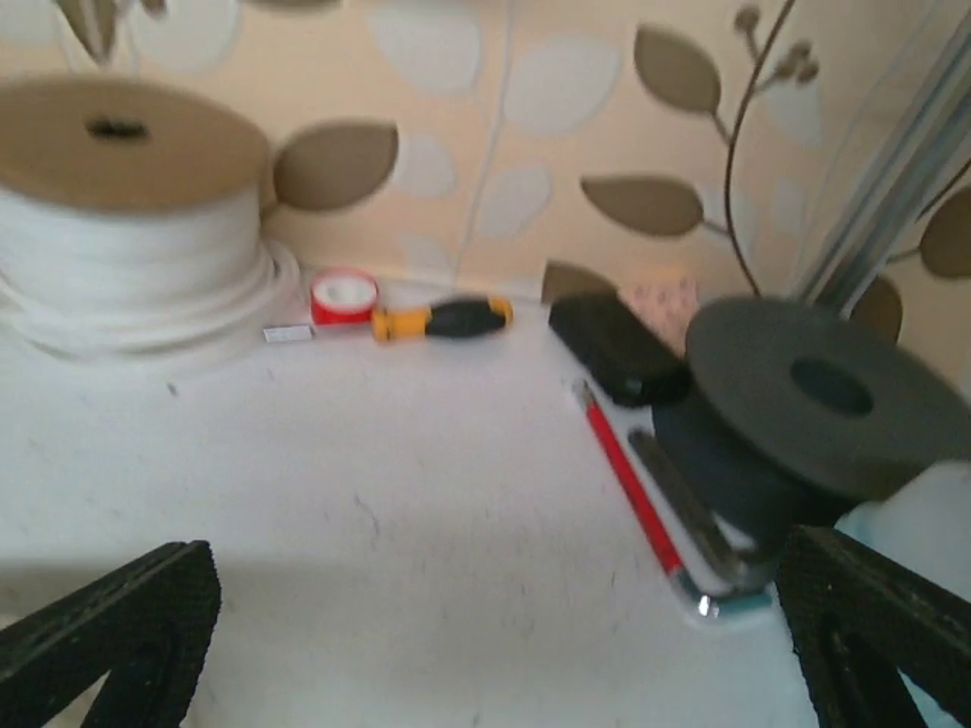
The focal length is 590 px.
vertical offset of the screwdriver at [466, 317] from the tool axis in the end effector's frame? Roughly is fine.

It's 10 cm down.

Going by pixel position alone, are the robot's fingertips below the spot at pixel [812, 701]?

No.

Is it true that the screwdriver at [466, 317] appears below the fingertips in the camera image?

No.

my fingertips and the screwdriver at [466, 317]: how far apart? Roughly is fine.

Around 35 cm to the screwdriver at [466, 317].

